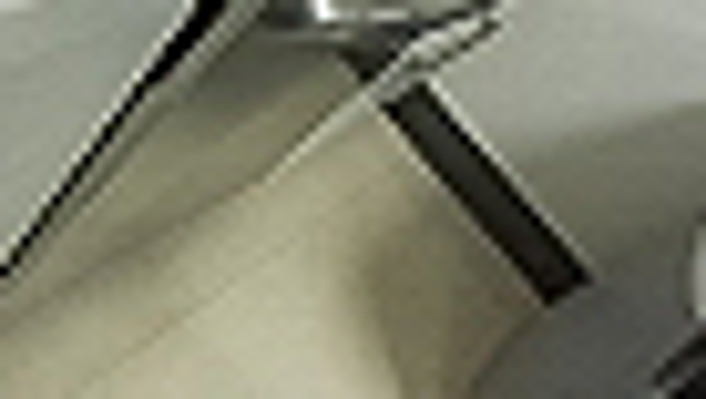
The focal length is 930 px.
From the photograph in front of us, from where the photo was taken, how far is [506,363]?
1.627 metres

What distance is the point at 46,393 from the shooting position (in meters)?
1.168

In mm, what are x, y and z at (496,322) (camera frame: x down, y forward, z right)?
(218, 1777, 249)

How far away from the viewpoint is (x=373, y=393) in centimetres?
151.0

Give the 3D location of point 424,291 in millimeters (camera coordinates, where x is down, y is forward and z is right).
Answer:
(159, 1707, 118)

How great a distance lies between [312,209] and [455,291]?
31.2 cm

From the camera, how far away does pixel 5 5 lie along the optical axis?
29.4 cm

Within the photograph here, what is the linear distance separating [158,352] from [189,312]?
89 mm

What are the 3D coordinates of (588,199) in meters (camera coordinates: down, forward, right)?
(-0.005, 1.764, 0.410)

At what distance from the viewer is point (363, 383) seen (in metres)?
1.511

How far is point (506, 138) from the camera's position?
1789mm

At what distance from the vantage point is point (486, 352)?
1718mm

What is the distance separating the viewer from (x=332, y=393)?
1.460m

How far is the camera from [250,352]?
140.4cm
